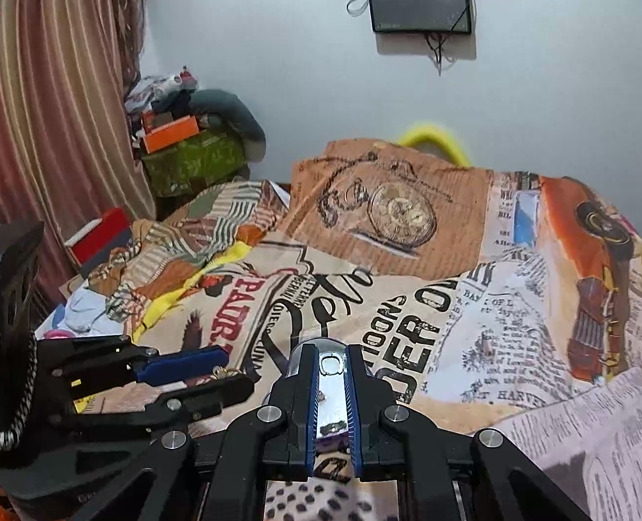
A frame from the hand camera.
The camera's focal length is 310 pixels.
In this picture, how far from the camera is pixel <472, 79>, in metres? 0.964 metres
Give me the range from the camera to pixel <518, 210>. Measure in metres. 0.546 metres
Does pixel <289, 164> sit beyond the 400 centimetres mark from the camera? no
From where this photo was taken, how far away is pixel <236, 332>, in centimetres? 32.0 centimetres
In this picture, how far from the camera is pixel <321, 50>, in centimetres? 116.9 centimetres
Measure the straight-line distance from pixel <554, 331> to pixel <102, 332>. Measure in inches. 34.0 inches
